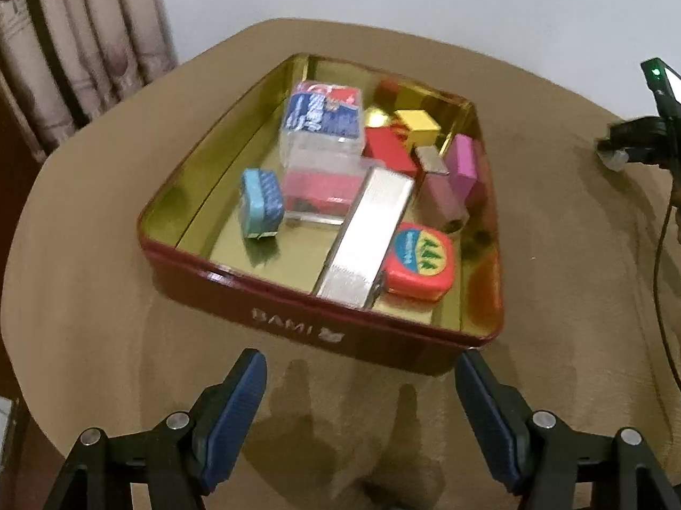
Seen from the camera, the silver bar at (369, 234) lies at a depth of 17.7 cm.
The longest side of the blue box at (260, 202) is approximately 4.1 cm.
